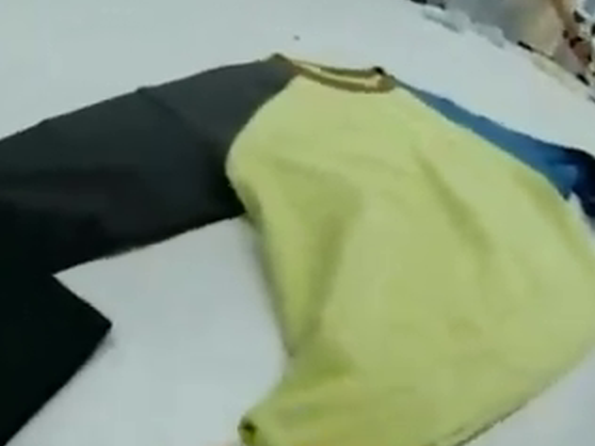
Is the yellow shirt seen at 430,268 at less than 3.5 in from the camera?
Nope
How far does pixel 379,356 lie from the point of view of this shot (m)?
0.158 m
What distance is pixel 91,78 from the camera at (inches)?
11.2 in
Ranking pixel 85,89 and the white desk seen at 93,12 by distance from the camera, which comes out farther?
The white desk seen at 93,12
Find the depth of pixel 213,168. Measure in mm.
230 mm
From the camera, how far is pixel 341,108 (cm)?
31.9 cm
